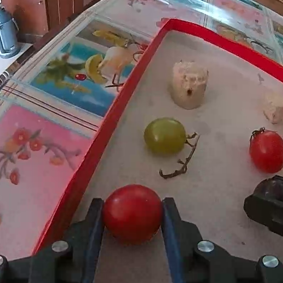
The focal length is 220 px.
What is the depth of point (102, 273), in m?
0.106
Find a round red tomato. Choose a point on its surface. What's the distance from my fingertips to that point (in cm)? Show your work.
Where the fingertips would meet: pixel (131, 205), depth ≈ 13.1 cm
Round red tomato: pixel (132, 214), depth ≈ 10.0 cm
Forward = object depth - fingertip depth = 10.0 - 13.1 = -3.1 cm
Right of the fingertips ≈ 0.1 cm
Down from the fingertips ≈ -0.3 cm
Distance = sqrt(forward^2 + right^2 + down^2) = sqrt((-3.1)^2 + 0.1^2 + (-0.3)^2) = 3.1 cm
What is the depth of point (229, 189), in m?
0.144
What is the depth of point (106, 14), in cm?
23.4
